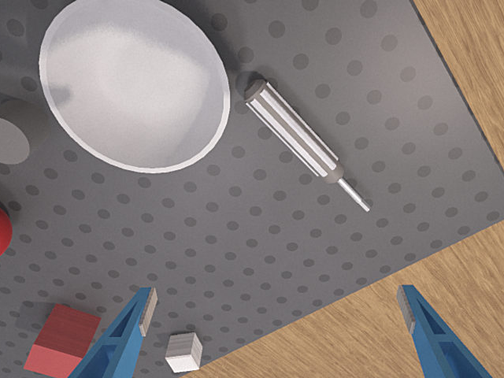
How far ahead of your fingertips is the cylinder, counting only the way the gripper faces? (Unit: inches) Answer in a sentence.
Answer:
Projected onto the approach axis, the distance from the fingertips to the cylinder comes to 3.9 inches.
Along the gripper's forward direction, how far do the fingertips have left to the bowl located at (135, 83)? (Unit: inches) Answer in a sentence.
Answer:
Along where the gripper points, the separation between its tips and the bowl is 4.6 inches.
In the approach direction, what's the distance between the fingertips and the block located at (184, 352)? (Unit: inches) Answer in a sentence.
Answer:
Only counting the approach direction, the block located at (184, 352) is forward of the fingertip plane by 4.4 inches.
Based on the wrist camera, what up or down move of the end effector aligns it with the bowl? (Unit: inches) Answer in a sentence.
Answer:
In the wrist camera image, the vertical offset of the bowl from the gripper's pointing line is 1.3 inches up.
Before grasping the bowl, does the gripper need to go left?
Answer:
yep
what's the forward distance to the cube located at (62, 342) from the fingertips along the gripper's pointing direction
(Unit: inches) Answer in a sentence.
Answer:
Measured along the approach axis, the fingertips are short of the cube located at (62, 342) by 4.0 inches.
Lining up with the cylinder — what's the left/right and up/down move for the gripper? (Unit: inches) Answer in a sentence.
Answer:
The planar move that aligns the end effector with the cylinder is 5.4 inches left and 0.6 inches up.
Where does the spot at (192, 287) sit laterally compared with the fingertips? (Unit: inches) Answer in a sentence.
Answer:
The arm's lateral step to align the jaws with the spot at (192, 287) is 2.5 inches left.
